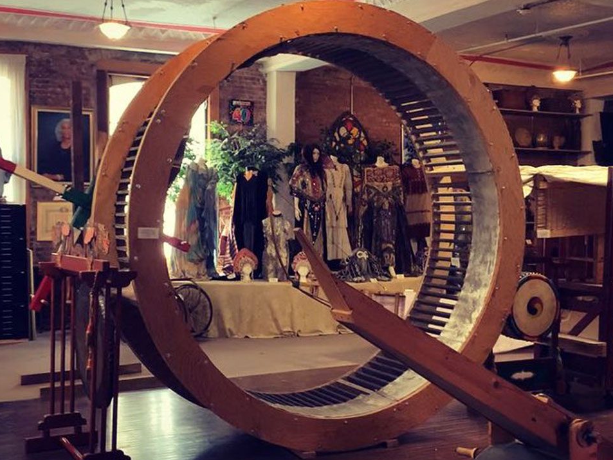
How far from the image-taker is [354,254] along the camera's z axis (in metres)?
9.78

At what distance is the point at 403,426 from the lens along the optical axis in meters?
4.60

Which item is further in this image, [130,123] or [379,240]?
[379,240]

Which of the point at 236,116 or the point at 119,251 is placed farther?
the point at 236,116

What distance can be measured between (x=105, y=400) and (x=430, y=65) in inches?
94.8

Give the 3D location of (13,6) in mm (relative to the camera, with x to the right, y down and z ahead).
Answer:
(-3144, -2399, 9121)

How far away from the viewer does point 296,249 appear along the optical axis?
10.0 meters

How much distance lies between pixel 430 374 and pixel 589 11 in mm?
7468

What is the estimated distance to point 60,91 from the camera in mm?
9809

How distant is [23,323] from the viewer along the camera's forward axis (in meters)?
8.56

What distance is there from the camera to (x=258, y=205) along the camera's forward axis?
387 inches

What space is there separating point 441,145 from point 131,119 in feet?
6.05

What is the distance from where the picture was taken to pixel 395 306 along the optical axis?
25.9ft

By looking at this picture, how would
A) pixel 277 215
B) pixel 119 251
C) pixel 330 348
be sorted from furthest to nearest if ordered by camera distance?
pixel 277 215
pixel 330 348
pixel 119 251

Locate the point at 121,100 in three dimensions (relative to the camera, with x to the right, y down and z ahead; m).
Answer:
(-2.23, -1.56, 10.25)

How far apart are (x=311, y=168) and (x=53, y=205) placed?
9.96ft

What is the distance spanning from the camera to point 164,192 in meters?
4.08

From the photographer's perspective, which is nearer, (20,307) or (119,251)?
(119,251)

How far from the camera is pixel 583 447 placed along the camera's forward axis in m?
2.78

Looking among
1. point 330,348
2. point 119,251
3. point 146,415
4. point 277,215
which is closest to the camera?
point 119,251

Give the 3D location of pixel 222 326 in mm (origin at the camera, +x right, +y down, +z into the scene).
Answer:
(-861, 994, 8765)

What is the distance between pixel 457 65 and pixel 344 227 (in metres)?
5.70

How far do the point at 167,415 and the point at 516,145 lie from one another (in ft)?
27.1
